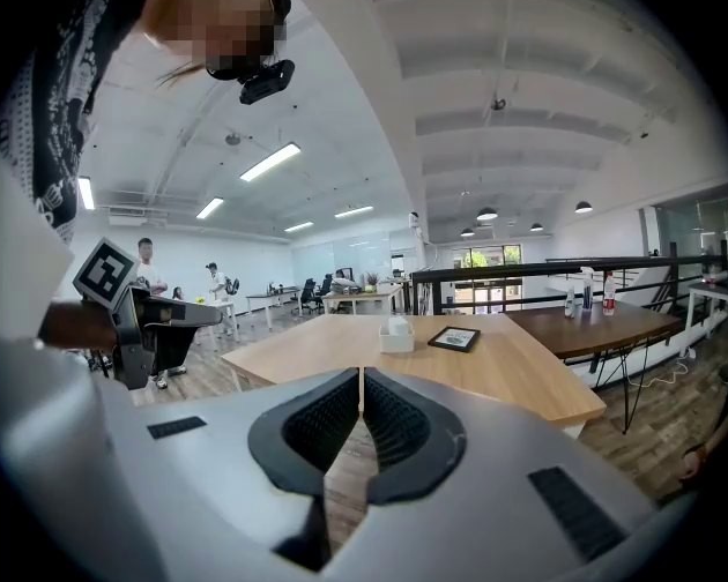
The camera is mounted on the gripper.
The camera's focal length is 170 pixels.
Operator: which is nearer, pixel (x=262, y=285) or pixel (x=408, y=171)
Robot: pixel (x=408, y=171)
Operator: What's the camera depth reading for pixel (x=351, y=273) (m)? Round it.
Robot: 5.2 meters
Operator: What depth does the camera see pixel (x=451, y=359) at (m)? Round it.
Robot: 0.5 meters
